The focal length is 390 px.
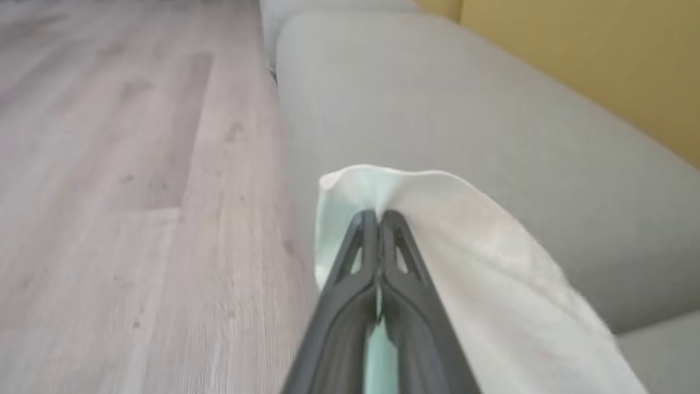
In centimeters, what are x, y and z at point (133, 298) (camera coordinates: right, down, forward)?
(-39.8, 18.8, 74.8)

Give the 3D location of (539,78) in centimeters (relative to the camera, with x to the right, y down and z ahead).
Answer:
(39.5, -24.7, 78.7)

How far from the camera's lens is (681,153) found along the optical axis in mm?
592

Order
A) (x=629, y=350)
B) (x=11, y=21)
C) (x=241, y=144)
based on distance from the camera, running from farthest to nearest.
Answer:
1. (x=11, y=21)
2. (x=241, y=144)
3. (x=629, y=350)

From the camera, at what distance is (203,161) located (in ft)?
3.705

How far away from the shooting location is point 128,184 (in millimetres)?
1029

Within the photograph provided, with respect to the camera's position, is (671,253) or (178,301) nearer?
(671,253)

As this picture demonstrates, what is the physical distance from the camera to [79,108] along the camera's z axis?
1.361 metres

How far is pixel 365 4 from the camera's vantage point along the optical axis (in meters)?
1.291

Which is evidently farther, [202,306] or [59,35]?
[59,35]

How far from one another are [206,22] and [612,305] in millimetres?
2472

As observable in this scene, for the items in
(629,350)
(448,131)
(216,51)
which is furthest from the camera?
(216,51)

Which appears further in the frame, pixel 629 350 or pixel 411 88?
pixel 411 88

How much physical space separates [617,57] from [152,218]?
103.2cm

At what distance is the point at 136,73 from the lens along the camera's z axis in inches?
64.42

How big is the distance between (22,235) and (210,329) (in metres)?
0.515

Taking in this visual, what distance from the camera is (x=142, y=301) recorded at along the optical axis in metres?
0.743

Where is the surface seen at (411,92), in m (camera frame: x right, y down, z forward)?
(0.104, -0.175, 0.657)

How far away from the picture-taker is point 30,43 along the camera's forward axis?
190.5 centimetres

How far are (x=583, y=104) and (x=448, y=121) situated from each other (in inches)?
12.36

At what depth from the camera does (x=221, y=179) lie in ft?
3.461

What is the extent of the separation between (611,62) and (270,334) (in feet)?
2.663

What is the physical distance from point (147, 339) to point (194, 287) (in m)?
0.122
